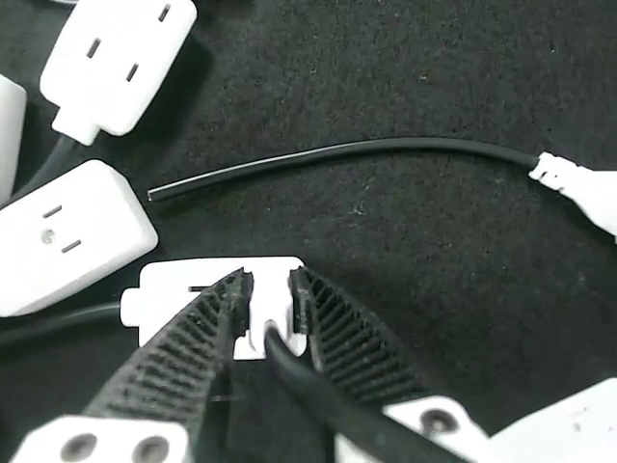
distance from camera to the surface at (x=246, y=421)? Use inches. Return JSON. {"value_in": 5.5}
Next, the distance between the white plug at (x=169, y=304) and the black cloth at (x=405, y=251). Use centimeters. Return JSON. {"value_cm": 7.6}
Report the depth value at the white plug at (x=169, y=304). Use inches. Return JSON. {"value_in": 5.1}
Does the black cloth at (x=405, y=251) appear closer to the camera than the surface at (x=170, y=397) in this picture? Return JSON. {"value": false}
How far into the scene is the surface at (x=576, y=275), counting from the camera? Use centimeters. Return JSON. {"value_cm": 14.3}
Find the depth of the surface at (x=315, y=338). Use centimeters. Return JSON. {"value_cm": 10.3}
